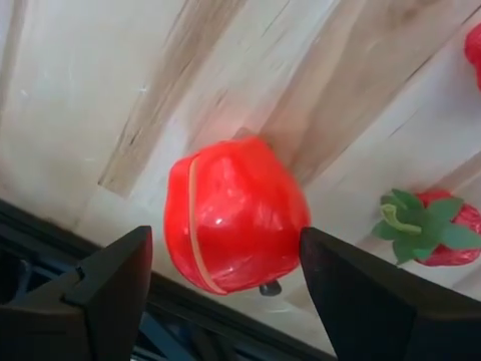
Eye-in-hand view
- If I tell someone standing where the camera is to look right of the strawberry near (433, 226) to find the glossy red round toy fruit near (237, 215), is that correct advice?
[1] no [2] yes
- 1
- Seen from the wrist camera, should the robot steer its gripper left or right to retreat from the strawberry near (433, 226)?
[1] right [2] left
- 2
